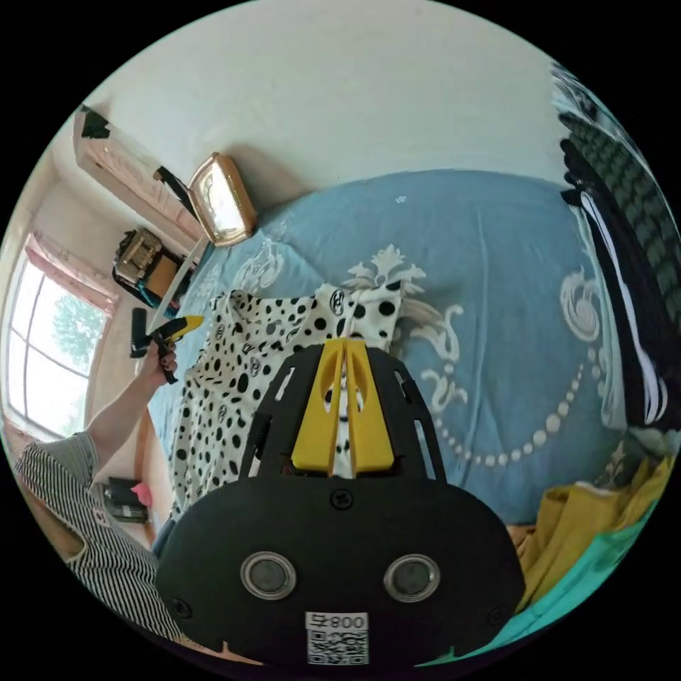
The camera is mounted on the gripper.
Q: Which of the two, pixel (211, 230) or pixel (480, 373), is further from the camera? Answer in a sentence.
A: That would be pixel (211, 230).
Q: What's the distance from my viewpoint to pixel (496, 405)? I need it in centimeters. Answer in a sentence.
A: Its depth is about 16.4 centimeters.
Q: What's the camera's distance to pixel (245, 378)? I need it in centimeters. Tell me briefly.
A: 34.4 centimeters or so.
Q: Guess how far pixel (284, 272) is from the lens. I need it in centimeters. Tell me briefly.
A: Around 41.2 centimeters.
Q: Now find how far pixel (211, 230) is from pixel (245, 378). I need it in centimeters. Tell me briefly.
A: Just about 81.6 centimeters.
